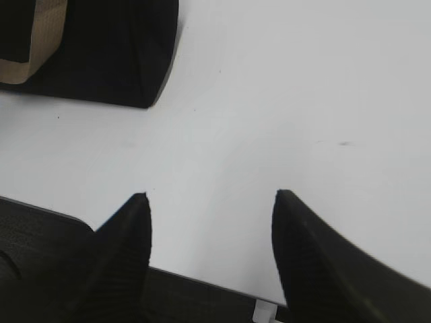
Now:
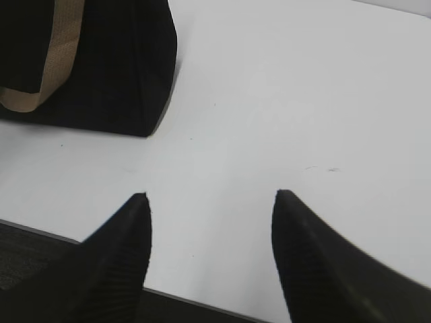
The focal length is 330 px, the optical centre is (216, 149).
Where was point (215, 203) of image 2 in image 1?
[218, 180]
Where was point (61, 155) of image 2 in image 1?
[58, 128]
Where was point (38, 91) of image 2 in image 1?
[27, 61]
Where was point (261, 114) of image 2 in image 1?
[269, 82]
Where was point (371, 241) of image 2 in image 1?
[379, 220]
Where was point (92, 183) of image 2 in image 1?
[91, 158]
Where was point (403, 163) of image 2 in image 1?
[419, 137]
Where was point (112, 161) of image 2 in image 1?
[111, 134]
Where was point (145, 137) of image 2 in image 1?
[146, 109]
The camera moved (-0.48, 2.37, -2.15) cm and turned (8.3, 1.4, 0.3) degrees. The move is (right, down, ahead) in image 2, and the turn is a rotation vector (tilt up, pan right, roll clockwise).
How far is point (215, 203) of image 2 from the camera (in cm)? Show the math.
Match in image 1: (218, 180)
Lens distortion: small
Corrected for the turn = (218, 180) rotated by (-8.3, -1.4, -0.3) degrees = (210, 229)
Disparity in y = 229 - 203 = 26 px
Pixels from centre = 229 - 149 = 80 px
Depth = (focal length * move down - pixels from centre * move ahead) / disparity = (330 * 2.37 - 80 * (-2.15)) / 26 = (782.1 - (-172)) / 26 = 954.1 / 26 = 36.7 cm
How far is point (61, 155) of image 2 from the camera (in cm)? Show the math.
Match in image 1: (58, 128)
Lens distortion: small
Corrected for the turn = (58, 128) rotated by (-8.3, -1.4, -0.3) degrees = (48, 177)
Disparity in y = 177 - 155 = 22 px
Pixels from centre = 177 - 149 = 28 px
Depth = (focal length * move down - pixels from centre * move ahead) / disparity = (330 * 2.37 - 28 * (-2.15)) / 22 = (782.1 - (-60.2)) / 22 = 842.3 / 22 = 38.3 cm
